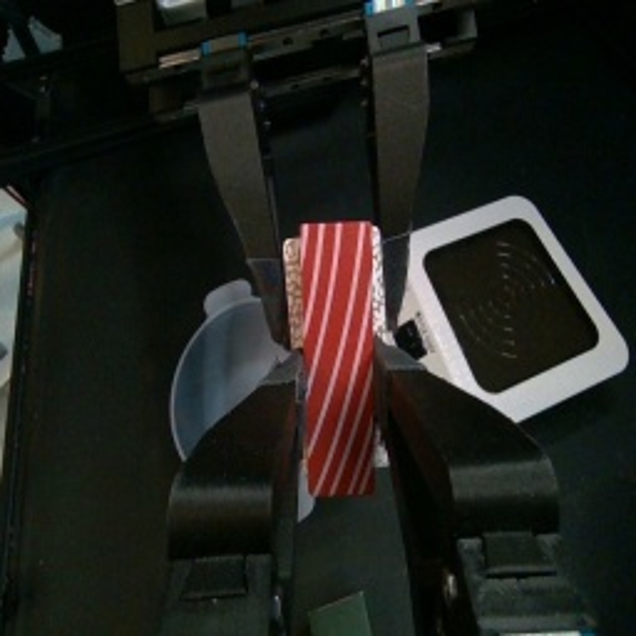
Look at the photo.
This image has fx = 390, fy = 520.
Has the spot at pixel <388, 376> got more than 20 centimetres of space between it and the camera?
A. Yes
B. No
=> B.
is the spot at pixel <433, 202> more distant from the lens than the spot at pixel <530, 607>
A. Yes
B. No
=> A.
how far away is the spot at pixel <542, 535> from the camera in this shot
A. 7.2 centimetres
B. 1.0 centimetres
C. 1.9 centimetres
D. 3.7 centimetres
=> A.
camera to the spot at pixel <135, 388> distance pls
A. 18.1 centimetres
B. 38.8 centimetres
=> B.
